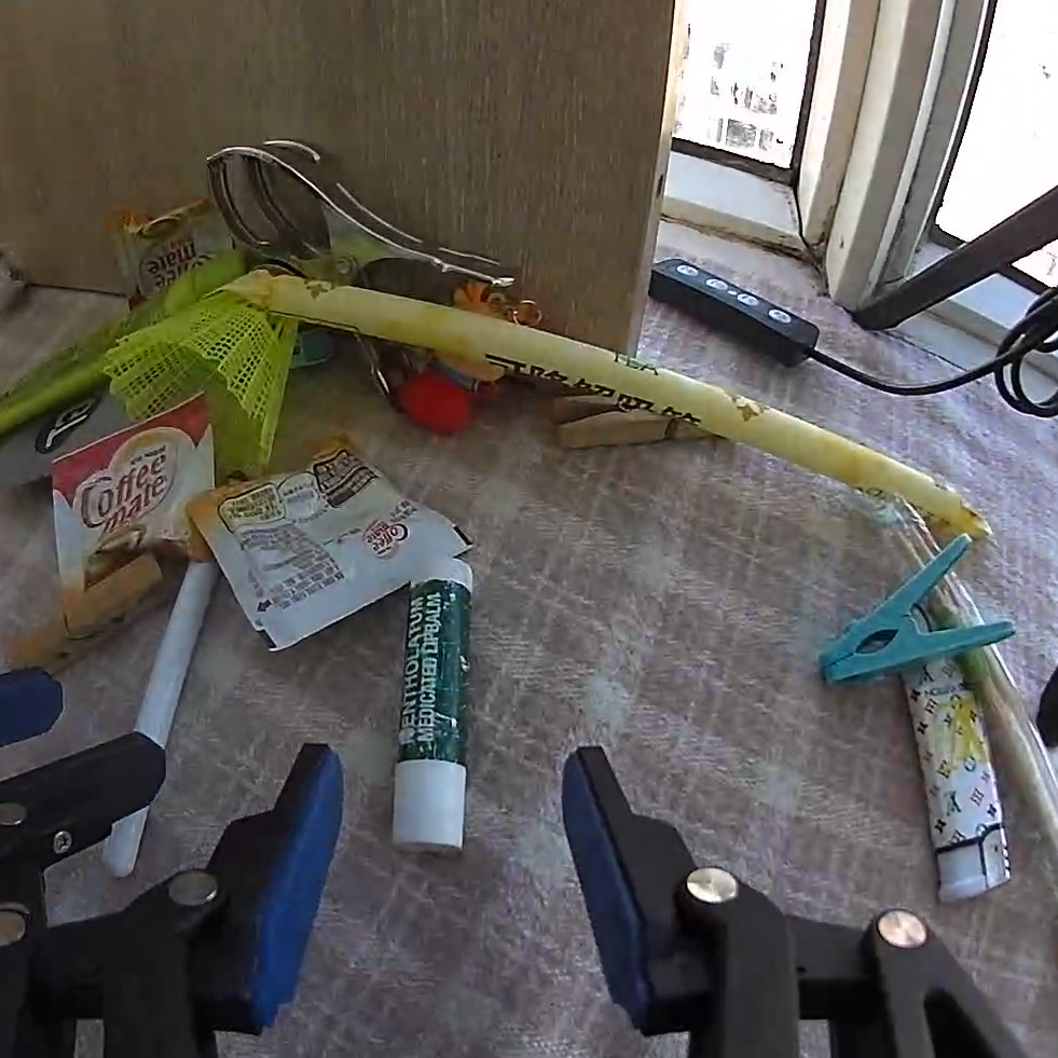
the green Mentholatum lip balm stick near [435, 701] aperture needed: 15 mm.
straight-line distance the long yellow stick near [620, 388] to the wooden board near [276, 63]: 147 mm.
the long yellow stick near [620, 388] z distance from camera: 161 mm.
